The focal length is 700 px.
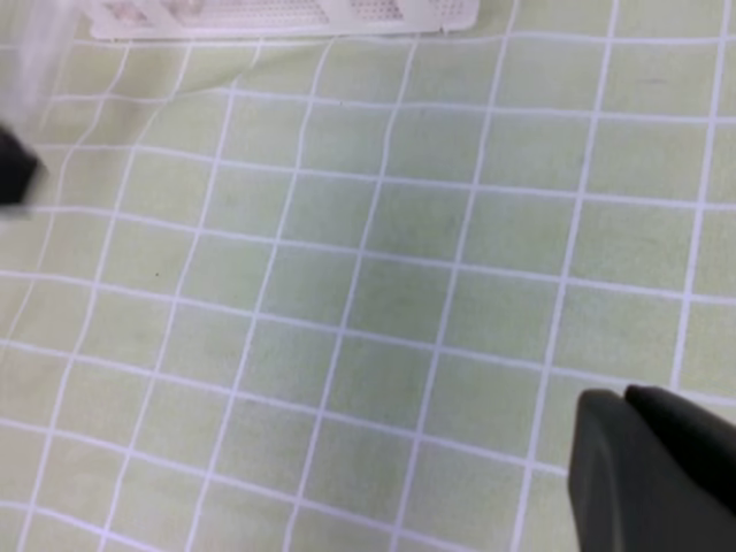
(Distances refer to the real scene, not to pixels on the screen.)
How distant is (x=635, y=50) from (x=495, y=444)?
0.188 meters

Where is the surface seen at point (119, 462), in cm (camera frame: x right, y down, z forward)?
(-11.5, 8.1, 34.4)

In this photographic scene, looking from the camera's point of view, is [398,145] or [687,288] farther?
[398,145]

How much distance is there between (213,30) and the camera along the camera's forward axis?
40.2 centimetres

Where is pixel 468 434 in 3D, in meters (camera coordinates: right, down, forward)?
(0.047, 0.057, 0.292)

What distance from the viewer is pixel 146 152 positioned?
398 mm

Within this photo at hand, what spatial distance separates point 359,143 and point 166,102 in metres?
0.127

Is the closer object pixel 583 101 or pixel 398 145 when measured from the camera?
pixel 583 101

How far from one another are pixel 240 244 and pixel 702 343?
21.6 centimetres

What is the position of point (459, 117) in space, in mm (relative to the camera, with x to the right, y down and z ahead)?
(50, -86, 338)

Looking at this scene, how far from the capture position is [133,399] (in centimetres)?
35.1

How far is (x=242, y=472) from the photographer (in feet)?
1.052

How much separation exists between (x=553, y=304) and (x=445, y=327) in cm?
4.7

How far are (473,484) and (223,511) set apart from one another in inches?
4.50

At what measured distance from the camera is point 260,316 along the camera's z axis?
0.342 metres

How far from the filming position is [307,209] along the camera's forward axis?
0.351m

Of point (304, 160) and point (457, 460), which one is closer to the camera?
point (457, 460)

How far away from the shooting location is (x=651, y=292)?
11.20 inches

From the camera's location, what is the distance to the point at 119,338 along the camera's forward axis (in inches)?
14.40

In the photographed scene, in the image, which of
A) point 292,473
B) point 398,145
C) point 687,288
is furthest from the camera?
point 398,145

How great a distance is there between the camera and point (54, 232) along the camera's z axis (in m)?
0.403

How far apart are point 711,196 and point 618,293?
5.5cm

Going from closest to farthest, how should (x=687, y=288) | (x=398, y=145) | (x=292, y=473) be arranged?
(x=687, y=288) < (x=292, y=473) < (x=398, y=145)
